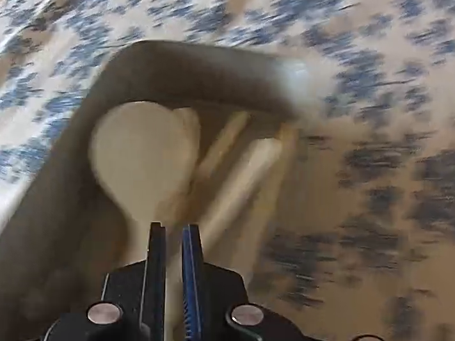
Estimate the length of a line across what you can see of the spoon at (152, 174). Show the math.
True span ≈ 5.5 cm
Edge pixels: (105, 191), (196, 160)
Span in the image = √((196 - 105)² + (191 - 160)²) = 96 px
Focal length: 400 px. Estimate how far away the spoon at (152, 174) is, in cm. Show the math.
Depth = focal length × true span / span in the image = 400 × 5.5 / 96 = 22.9 cm
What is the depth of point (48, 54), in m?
0.363
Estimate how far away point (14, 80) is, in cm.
35.3
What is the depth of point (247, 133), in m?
0.244
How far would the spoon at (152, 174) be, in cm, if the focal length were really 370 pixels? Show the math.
Depth = focal length × true span / span in the image = 370 × 5.5 / 96 = 21.2 cm
